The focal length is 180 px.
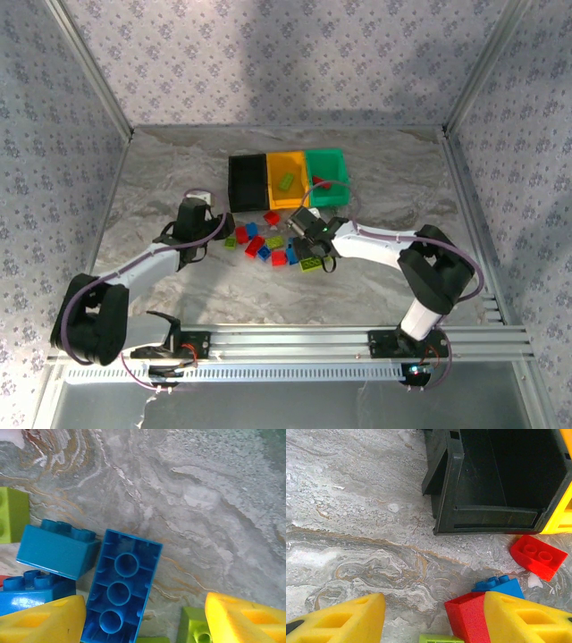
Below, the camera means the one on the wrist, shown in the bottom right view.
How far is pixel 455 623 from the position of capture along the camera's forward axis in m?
0.149

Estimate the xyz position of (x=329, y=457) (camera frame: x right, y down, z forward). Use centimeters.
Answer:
(-10.0, -7.8, 17.1)

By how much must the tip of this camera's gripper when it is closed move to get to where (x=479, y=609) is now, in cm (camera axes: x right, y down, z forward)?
(3.7, 2.4, 4.6)

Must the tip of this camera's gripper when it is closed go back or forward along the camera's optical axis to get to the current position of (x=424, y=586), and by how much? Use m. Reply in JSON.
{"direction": "forward", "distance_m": 0.070}

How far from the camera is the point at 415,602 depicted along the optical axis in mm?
156

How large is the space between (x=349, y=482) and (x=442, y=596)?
141 mm

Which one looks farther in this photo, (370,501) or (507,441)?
(507,441)

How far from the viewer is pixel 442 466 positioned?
0.140 m

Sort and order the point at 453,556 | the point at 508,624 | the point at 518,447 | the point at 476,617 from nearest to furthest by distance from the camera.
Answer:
the point at 508,624
the point at 476,617
the point at 453,556
the point at 518,447

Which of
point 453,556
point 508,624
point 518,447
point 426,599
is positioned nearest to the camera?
point 508,624

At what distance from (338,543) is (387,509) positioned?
2.16 inches

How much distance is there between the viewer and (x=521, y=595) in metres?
0.155

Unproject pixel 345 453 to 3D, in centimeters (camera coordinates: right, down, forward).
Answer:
(-8.8, -8.5, 17.8)

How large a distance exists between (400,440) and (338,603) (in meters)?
0.183

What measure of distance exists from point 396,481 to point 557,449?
0.157 meters

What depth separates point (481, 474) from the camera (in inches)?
8.83

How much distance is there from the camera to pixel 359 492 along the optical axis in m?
0.170

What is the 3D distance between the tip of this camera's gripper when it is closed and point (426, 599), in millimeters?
71

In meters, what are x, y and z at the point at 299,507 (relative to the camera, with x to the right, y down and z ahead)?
(-0.113, -0.025, 0.150)

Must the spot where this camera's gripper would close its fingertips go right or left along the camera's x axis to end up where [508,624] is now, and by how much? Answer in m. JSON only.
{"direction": "right", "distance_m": 0.027}

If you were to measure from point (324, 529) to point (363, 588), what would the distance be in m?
0.062

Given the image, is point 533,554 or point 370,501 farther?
point 533,554

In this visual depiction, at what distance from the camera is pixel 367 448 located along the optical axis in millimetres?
187

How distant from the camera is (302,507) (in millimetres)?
151

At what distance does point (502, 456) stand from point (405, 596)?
0.209 metres

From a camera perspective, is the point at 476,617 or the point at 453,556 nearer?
the point at 476,617

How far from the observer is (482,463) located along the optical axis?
0.231 metres
